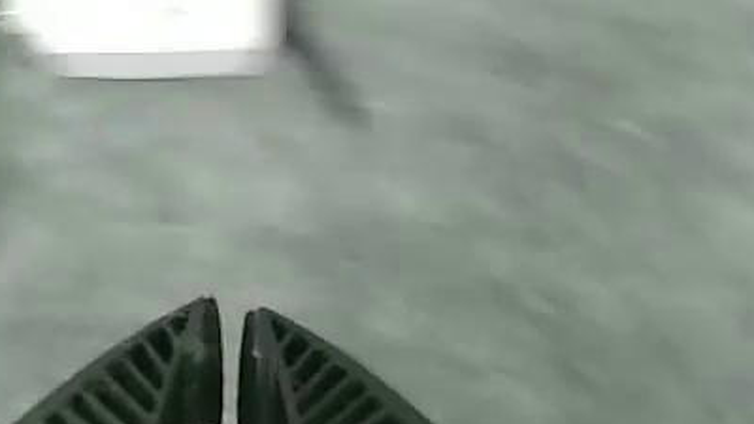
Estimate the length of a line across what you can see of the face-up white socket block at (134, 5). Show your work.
True span ≈ 6.8 cm
Endpoints: (2, 10), (281, 0)
Span in the image = sqrt((281 - 2)^2 + (10 - 0)^2) = 279 px
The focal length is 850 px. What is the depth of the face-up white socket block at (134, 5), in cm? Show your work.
Distance from the camera = focal length * true span / span in the image = 850 * 6.8 / 279 = 20.7 cm
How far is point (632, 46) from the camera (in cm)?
22.6
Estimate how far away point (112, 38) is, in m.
0.188
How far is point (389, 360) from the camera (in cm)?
19.9
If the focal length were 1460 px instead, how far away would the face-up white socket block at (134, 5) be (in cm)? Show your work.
Distance from the camera = focal length * true span / span in the image = 1460 * 6.8 / 279 = 35.6 cm
